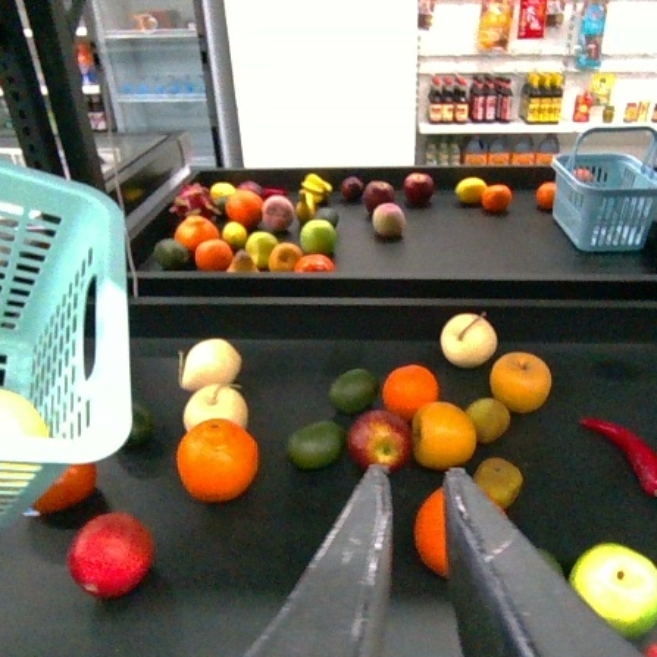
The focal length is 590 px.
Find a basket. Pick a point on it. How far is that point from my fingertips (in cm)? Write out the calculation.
Where the fingertips would meet: pixel (410, 488), depth ≈ 10.0 cm
Basket: pixel (9, 262), depth ≈ 55.0 cm
Forward = object depth - fingertip depth = 55.0 - 10.0 = 45.0 cm
Right of the fingertips ≈ -34.4 cm
Down from the fingertips ≈ -11.2 cm
Distance = sqrt(forward^2 + right^2 + down^2) = sqrt(45.0^2 + (-34.4)^2 + (-11.2)^2) = 57.7 cm
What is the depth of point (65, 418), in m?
0.479
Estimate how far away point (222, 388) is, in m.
0.785
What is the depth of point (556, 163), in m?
1.476
